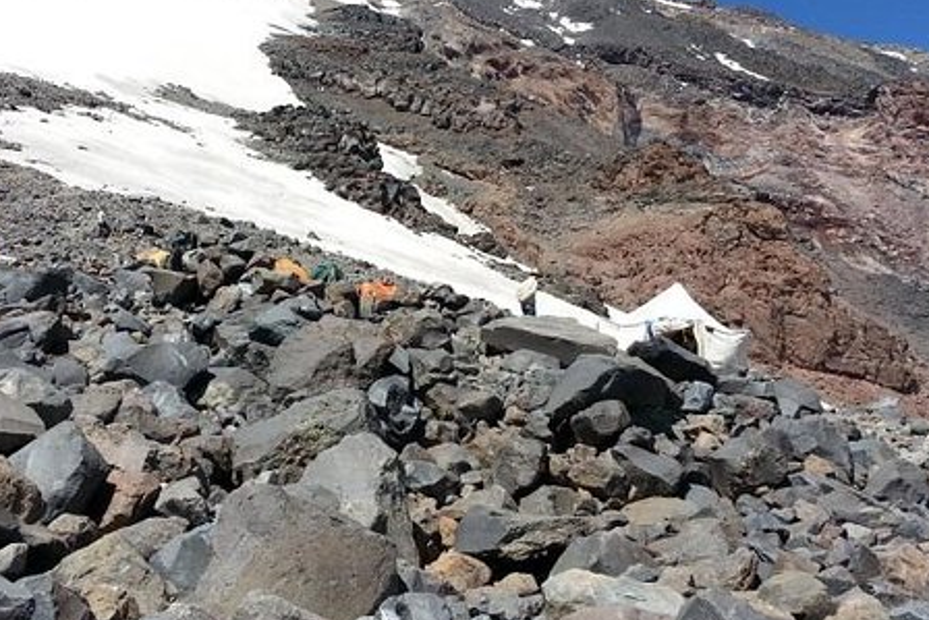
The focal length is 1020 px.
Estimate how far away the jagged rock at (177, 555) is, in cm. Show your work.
Edges: (153, 568), (212, 526)
Physical size ≈ 31.7 cm
Apparent size = √((212 - 153)² + (568 - 526)²) = 72 px
Depth = focal length × physical size / apparent size = 1020 × 31.7 / 72 = 449.1 cm
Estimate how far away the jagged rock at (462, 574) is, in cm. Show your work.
Edges: (429, 563), (489, 583)
Physical size ≈ 32.9 cm
Apparent size = √((489 - 429)² + (583 - 563)²) = 63 px
Depth = focal length × physical size / apparent size = 1020 × 32.9 / 63 = 532.7 cm
